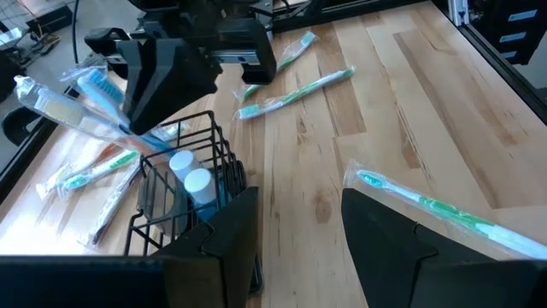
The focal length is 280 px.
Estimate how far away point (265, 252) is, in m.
0.277
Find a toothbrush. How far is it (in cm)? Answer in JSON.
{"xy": [491, 230], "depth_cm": 23.8}
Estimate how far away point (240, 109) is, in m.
0.418
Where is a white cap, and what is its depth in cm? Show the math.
Position in the image: (198, 180)
Edges: (188, 191), (214, 181)
Size in the image = sqrt((214 - 188)^2 + (191 - 181)^2) = 28 px
Real size ≈ 2.2 cm
Distance from the camera = focal length * real size / size in the image = 280 * 2.2 / 28 = 22.0 cm
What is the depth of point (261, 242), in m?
0.284
